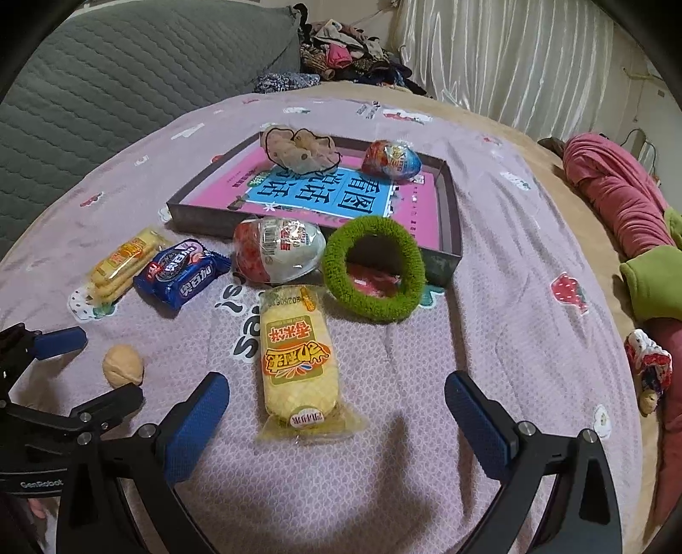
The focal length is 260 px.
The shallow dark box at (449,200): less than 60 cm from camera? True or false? true
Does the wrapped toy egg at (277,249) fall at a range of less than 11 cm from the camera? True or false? false
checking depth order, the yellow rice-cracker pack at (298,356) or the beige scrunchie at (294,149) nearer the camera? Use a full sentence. Between the yellow rice-cracker pack at (298,356) and the beige scrunchie at (294,149), the one that comes first in depth is the yellow rice-cracker pack.
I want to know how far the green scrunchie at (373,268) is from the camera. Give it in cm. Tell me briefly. The depth of the green scrunchie at (373,268) is 22.9 cm.
